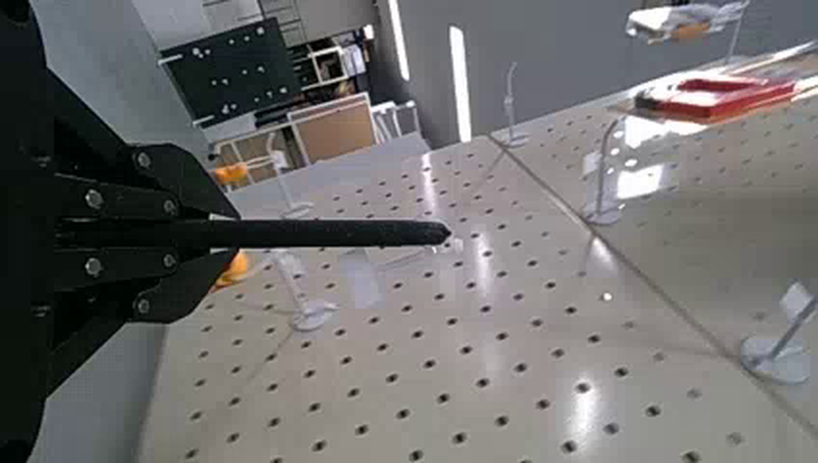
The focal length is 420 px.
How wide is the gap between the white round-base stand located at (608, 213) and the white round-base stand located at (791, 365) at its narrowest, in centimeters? 14 cm.
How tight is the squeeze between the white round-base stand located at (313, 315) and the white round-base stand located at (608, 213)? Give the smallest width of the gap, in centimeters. 25 cm.
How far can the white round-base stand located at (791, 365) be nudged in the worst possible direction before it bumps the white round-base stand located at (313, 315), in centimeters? 29 cm.
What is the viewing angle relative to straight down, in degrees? 52 deg.
